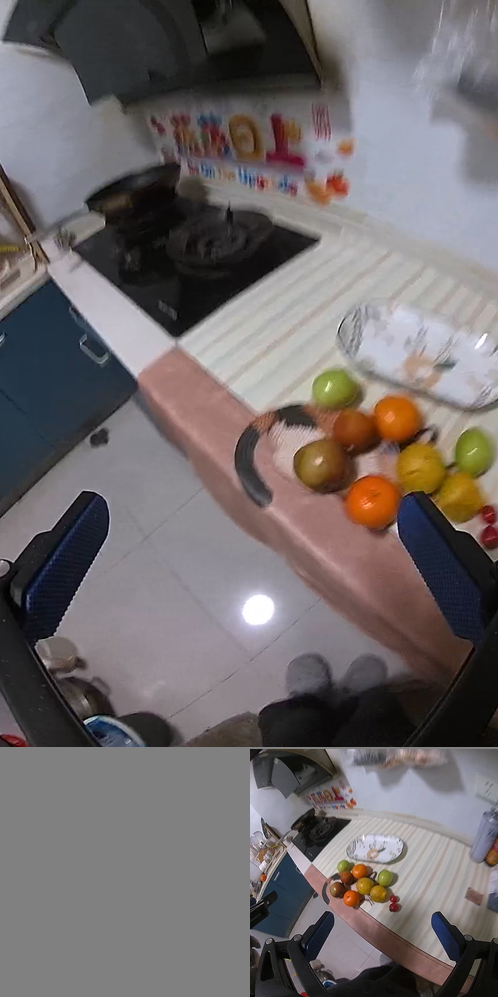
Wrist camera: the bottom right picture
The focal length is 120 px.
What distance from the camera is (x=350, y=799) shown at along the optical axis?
2.271 ft

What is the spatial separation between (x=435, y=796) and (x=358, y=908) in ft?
1.76

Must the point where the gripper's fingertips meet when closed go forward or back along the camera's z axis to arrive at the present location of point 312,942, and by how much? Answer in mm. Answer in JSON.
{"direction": "back", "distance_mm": 55}

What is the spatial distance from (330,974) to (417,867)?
1484 mm

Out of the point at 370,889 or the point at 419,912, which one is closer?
the point at 419,912

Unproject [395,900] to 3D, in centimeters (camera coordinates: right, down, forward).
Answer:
(7.1, 9.0, 38.3)

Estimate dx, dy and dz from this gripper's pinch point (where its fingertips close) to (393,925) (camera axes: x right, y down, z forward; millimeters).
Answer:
(50, 128, 228)

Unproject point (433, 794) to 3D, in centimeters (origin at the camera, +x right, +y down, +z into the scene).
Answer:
(22.8, -31.8, 34.8)

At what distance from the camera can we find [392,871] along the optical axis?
1.506 ft

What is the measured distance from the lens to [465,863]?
372 millimetres

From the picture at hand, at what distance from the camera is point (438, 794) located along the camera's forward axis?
332 mm

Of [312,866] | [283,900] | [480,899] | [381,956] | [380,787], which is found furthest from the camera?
[283,900]

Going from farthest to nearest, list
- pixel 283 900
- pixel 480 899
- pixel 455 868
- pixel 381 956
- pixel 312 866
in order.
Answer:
pixel 283 900 > pixel 381 956 > pixel 312 866 > pixel 455 868 > pixel 480 899

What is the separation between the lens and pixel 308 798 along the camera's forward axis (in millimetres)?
975

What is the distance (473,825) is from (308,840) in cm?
109.9

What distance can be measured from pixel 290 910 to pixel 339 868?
1435 mm

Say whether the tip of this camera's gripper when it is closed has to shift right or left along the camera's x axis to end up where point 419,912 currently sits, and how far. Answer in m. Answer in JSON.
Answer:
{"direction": "right", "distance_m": 0.138}

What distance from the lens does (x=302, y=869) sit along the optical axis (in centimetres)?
67.4

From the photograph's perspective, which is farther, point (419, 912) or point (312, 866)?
point (312, 866)

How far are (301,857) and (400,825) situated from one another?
71.0 cm

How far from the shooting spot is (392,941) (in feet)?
1.07

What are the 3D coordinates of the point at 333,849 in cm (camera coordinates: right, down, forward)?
(-23.6, -14.0, 65.7)

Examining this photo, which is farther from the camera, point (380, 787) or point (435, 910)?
point (380, 787)

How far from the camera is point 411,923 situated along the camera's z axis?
0.34 meters

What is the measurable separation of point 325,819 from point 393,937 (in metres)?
0.91

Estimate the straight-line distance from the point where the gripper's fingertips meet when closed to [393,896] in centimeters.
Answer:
27.1

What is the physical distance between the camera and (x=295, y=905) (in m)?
1.36
